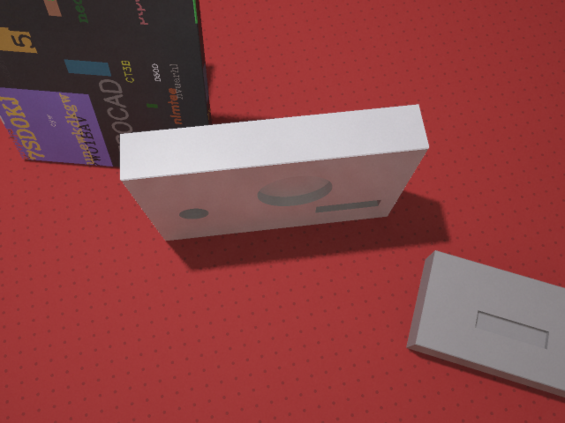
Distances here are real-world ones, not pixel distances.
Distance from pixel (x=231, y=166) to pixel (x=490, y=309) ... 174 millimetres
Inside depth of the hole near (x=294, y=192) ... 6 millimetres
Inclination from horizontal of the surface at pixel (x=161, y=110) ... 72 deg
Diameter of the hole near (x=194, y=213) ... 17 millimetres
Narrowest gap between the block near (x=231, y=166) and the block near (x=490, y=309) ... 37 millimetres
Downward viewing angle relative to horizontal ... 70 deg
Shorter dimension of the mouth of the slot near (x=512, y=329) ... 10 millimetres
